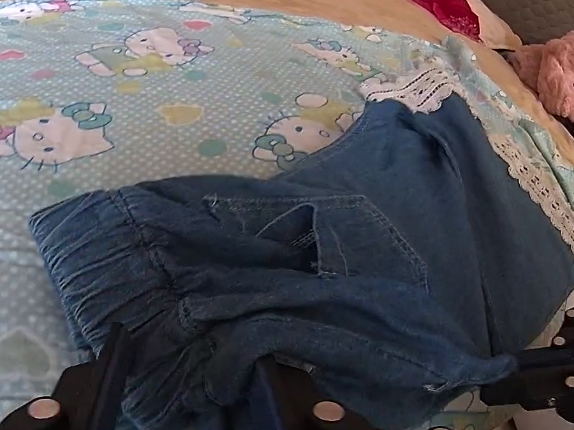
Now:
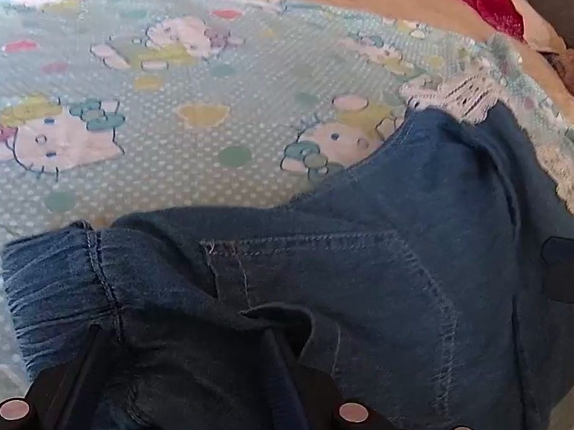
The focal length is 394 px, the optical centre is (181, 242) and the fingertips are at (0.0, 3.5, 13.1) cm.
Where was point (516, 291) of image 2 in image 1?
[475, 249]
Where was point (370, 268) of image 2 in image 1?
[346, 227]
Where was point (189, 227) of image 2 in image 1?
[192, 188]
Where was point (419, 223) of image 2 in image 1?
[383, 194]
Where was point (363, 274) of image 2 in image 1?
[341, 231]
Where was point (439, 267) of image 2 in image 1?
[405, 228]
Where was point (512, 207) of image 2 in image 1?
[463, 184]
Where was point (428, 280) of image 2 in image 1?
[397, 236]
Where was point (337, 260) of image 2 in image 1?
[317, 218]
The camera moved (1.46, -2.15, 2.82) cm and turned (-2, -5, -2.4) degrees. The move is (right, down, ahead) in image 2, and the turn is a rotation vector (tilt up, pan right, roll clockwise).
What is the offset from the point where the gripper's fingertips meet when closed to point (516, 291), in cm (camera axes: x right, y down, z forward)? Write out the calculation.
In image 1: (475, 249)
Lens distortion: too large to triangulate
Depth ~ 16.6 cm
Right of the camera ~ 19.5 cm
Down from the camera ~ 2.9 cm
Offset = (right, down, depth) - fingertips = (19.5, 2.9, 16.6) - (0.0, 3.5, 13.1) = (19.5, -0.6, 3.5) cm
Between the fingers? no
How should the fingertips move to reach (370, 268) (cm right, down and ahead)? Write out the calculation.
In image 1: (346, 227)
Lens distortion: significant, but it mostly cancels in the depth
With the camera's turn undone = (346, 227) rotated by (2, 5, 2.4) degrees = (389, 220)
Parallax in y = 220 - 268 = -48 px
Pixels from centre = 220 - 242 = -22 px
Depth = (focal length * move down - pixels from centre * move ahead) / parallax = (394 * (-2.15) - (-22) * 2.82) / (-48) = (-847.1 - (-62.04)) / (-48) = -785.06 / (-48) = 16.4 cm
Right of the camera ~ 8.6 cm
Down from the camera ~ 1.2 cm
Offset = (right, down, depth) - fingertips = (8.6, 1.2, 16.4) - (0.0, 3.5, 13.1) = (8.6, -2.3, 3.3) cm
Between the fingers? no
